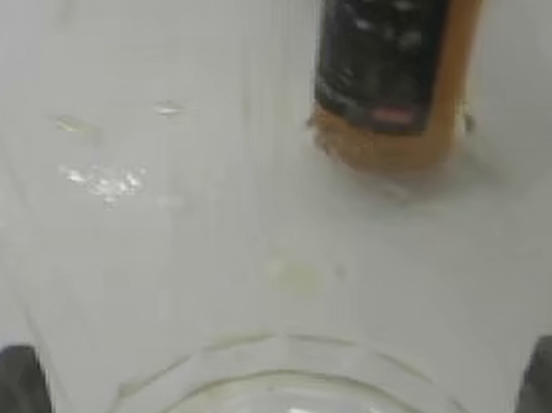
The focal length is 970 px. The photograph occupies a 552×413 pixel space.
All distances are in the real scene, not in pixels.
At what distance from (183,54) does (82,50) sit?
0.123 ft

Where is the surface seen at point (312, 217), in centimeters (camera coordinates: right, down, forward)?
(1.1, 0.3, 29.4)

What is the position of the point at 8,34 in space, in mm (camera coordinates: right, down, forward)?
(-101, -65, 373)

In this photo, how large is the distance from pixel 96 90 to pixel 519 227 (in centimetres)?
15.4

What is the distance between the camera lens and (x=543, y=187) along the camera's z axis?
1.033ft

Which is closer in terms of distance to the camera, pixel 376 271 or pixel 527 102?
pixel 376 271

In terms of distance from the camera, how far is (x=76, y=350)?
0.247m

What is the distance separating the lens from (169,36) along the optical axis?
376 millimetres

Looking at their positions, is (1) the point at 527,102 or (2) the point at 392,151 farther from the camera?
(1) the point at 527,102

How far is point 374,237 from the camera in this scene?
0.945ft

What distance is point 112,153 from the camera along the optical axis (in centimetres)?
31.7

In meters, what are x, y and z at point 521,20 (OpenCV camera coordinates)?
(0.103, -0.078, 0.408)

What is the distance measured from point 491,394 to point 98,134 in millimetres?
157

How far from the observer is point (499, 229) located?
0.967ft

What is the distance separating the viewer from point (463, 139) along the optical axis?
334 millimetres

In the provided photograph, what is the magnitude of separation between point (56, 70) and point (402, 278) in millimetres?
157

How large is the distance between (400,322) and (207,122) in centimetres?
11.1

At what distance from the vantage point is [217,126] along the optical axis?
33.1 centimetres

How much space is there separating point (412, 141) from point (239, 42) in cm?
9.4

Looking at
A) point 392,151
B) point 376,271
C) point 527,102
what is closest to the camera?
point 376,271

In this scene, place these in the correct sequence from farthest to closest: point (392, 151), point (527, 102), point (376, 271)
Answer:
point (527, 102), point (392, 151), point (376, 271)

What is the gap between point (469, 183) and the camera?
313 millimetres

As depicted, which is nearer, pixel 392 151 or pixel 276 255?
pixel 276 255
